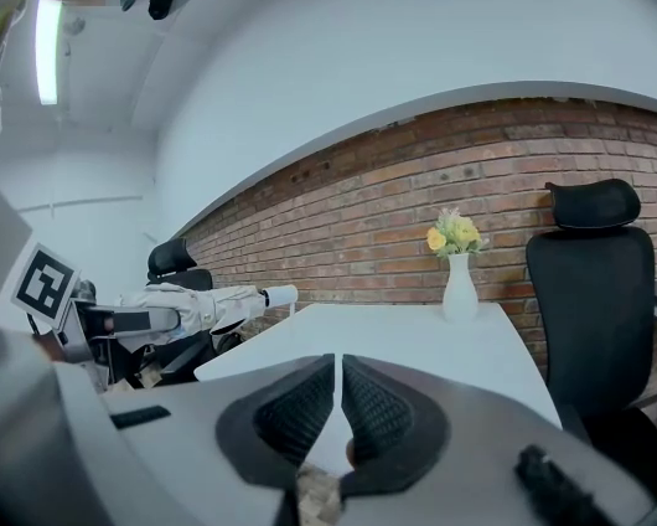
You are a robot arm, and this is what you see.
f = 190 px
<question>Give me the range from the camera to the spot at pixel (239, 246). In inches, please.</question>
<answer>approx. 48.9 inches</answer>
<question>Quick one: depth of the umbrella seen at (206, 308)? In inches, please.</question>
<answer>approx. 8.2 inches</answer>
<question>I'd like the distance from the camera to the spot at pixel (356, 346). In inches, please.</question>
<answer>approx. 19.3 inches</answer>
